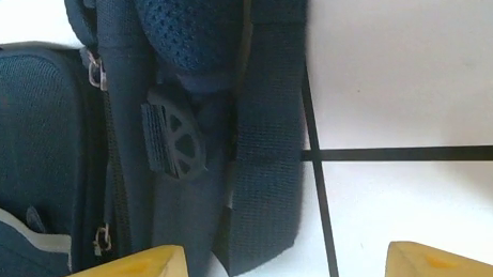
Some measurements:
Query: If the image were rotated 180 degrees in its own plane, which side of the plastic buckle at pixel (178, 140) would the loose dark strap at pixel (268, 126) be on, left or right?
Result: left
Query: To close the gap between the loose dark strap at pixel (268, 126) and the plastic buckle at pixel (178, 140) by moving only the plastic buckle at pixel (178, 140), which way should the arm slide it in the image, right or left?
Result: right
